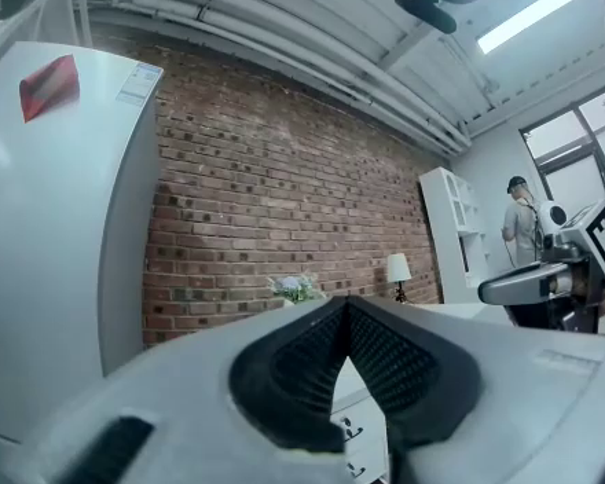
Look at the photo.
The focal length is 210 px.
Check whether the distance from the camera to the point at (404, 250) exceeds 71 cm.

yes

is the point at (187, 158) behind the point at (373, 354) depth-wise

yes

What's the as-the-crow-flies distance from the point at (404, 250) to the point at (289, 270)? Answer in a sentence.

The direct distance between the point at (404, 250) and the point at (289, 270) works out to 101 cm.

